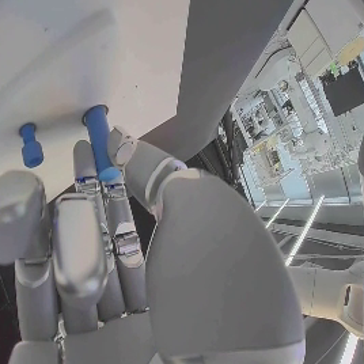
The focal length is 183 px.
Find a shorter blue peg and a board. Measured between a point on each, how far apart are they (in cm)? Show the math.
Shorter blue peg: pixel (30, 143), depth ≈ 9.3 cm
Board: pixel (42, 29), depth ≈ 5.6 cm
Gap in the image plane ≈ 4.2 cm
Depth gap = 9.3 - 5.6 = 3.7 cm
Distance = √(gap in the image plane² + depth gap²) = √(4.2² + 3.7²) = 5.6 cm
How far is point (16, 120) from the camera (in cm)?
8.7
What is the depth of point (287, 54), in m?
1.704
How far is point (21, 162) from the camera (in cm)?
12.0
